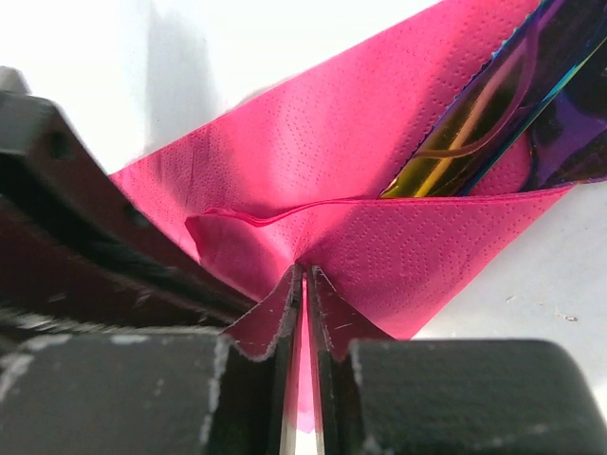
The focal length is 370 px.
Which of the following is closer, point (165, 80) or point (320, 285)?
point (320, 285)

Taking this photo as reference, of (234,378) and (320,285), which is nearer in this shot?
(234,378)

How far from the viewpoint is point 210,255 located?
0.180m

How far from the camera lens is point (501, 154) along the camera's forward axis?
3.77 inches

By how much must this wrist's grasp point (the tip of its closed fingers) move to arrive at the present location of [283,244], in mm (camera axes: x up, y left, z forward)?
(11, 9, 3)

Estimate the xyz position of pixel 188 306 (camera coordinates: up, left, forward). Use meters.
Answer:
(-0.028, 0.044, 0.135)

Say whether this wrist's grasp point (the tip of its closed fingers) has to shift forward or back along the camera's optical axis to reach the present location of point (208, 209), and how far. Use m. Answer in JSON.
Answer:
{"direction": "forward", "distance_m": 0.023}

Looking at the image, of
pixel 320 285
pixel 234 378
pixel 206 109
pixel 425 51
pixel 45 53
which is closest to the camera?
pixel 234 378

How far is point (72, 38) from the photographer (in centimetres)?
17.5

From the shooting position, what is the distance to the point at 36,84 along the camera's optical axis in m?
0.210

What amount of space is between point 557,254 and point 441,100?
5.2 cm

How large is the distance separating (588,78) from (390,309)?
0.288 feet

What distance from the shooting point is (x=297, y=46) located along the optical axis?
0.380ft

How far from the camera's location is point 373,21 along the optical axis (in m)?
0.101

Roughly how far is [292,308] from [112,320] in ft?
0.185

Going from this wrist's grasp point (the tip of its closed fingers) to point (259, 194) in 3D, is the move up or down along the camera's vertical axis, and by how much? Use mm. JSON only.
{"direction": "up", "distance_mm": 31}

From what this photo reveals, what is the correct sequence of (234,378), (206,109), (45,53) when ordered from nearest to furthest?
1. (234,378)
2. (206,109)
3. (45,53)

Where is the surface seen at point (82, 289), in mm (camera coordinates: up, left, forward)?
(-17, 64, 104)

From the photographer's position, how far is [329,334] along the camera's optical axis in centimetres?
8.1

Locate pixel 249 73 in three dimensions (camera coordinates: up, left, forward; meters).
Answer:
(0.055, 0.020, 0.130)

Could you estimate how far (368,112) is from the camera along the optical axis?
0.366 feet

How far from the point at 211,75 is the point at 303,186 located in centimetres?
5.4

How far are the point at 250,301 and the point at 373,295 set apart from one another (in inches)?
2.27

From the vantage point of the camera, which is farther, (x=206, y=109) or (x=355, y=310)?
(x=206, y=109)

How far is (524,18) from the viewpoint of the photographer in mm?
83

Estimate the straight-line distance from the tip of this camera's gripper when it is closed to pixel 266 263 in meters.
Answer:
0.023
